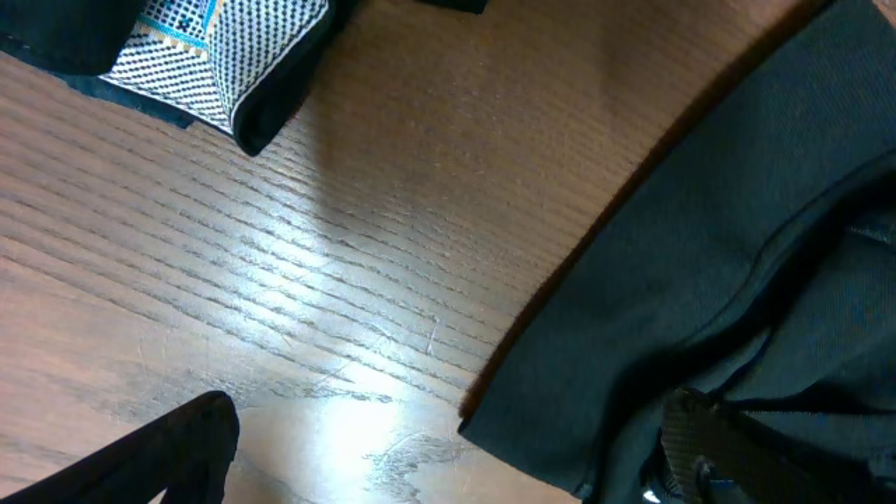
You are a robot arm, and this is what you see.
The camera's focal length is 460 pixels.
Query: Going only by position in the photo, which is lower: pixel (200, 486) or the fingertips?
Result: pixel (200, 486)
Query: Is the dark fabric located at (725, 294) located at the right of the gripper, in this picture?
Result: yes
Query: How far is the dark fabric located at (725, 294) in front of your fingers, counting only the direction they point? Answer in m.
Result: 0.083
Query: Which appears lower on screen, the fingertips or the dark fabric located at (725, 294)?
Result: the fingertips
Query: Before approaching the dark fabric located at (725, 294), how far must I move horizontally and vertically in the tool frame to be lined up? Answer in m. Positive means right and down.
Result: 0.109, 0.021
